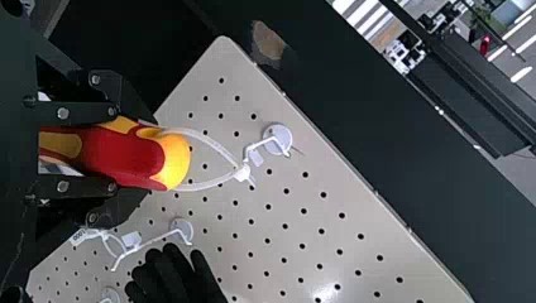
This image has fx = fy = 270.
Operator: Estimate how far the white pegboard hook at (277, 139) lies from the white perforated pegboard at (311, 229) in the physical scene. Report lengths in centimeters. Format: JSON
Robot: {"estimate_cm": 10.6}
